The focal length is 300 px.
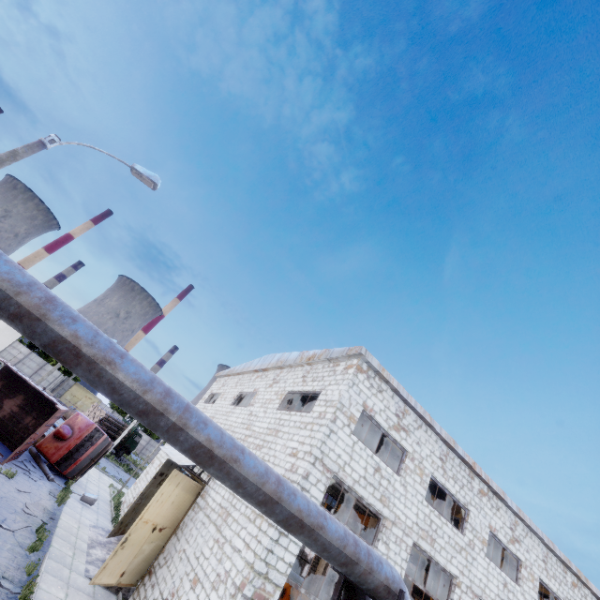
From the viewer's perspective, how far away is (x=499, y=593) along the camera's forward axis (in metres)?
12.9

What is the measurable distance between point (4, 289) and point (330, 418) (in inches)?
373

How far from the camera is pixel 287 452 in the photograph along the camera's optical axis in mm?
10984

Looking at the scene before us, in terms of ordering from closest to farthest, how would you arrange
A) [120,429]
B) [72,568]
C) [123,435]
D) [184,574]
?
[184,574] < [72,568] < [123,435] < [120,429]

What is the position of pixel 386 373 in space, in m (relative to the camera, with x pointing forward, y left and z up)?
(12.30, -3.56, -3.02)

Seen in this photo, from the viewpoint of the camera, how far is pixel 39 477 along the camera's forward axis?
1633 cm

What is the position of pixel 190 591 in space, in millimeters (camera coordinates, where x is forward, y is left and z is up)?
(9297, 3385, -9021)

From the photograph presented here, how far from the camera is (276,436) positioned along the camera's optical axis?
40.6 feet

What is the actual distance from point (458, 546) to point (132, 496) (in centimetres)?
1955

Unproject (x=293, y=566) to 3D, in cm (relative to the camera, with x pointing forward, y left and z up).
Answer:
(4484, 91, -3987)

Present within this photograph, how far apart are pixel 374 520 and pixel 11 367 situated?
72.1 ft

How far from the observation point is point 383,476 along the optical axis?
11.2m

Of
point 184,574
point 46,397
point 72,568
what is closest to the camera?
point 184,574

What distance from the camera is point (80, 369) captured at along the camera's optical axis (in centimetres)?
375

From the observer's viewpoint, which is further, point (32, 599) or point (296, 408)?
point (296, 408)

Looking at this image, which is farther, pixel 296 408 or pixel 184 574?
pixel 296 408

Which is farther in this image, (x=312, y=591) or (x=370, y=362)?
(x=312, y=591)

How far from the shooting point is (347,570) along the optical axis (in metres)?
4.94

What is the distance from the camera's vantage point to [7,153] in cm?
755

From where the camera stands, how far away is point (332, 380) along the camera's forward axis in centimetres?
1243

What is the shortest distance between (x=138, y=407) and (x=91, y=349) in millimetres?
951

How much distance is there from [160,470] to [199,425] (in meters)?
14.8

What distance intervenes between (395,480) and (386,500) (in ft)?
2.55
